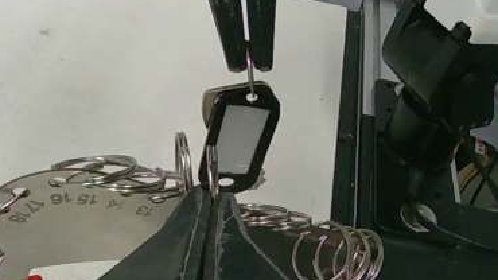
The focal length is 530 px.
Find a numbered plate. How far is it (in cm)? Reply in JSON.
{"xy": [54, 226], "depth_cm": 16.2}
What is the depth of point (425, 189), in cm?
44.8
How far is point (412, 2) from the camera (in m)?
0.39
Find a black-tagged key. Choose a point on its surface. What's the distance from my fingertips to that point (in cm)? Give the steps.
Where the fingertips would meet: pixel (212, 203), depth ≈ 14.9 cm
Black-tagged key: pixel (242, 115), depth ≈ 16.8 cm
Ahead = object depth - fingertip depth = 16.8 - 14.9 = 1.9 cm
Right of the fingertips ≈ 0.9 cm
Down from the fingertips ≈ -2.6 cm
Distance = √(ahead² + right² + down²) = √(1.9² + 0.9² + (-2.6)²) = 3.3 cm
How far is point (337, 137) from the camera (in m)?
0.49
